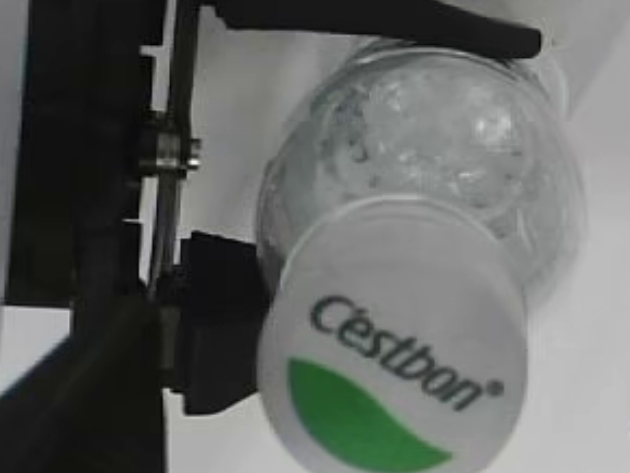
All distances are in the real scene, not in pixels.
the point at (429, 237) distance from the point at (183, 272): 12 cm
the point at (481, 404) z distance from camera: 12 cm
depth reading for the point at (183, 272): 24 cm
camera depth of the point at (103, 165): 19 cm
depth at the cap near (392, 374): 12 cm
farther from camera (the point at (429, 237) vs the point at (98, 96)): The point at (98, 96)
